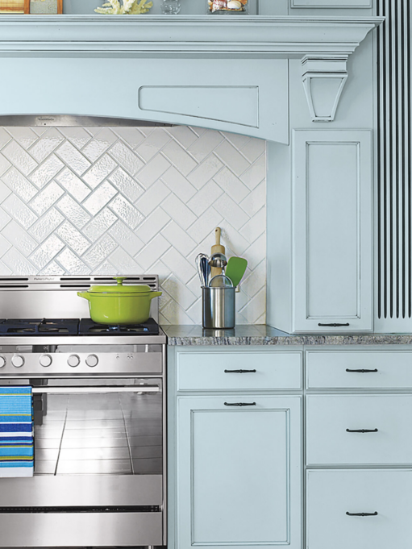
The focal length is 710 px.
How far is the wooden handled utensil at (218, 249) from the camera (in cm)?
320.3
